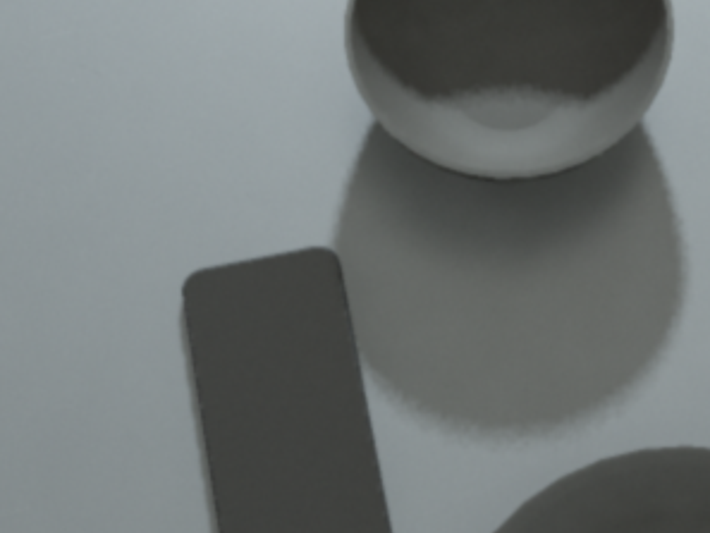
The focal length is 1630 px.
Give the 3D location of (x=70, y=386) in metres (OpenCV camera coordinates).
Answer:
(-0.131, 0.055, 0.754)

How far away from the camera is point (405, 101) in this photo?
77.2cm

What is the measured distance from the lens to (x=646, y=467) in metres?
0.70

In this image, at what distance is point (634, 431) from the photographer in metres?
0.72

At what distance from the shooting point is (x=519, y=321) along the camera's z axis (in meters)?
0.75

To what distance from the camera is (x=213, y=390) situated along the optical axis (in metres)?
0.74

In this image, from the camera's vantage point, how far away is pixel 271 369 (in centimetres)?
74.0

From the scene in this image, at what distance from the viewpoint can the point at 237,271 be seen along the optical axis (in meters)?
0.76

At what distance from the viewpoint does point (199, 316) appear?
2.466 ft

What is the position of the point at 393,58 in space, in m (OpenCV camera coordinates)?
(0.018, -0.099, 0.778)

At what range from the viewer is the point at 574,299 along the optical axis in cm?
74.8
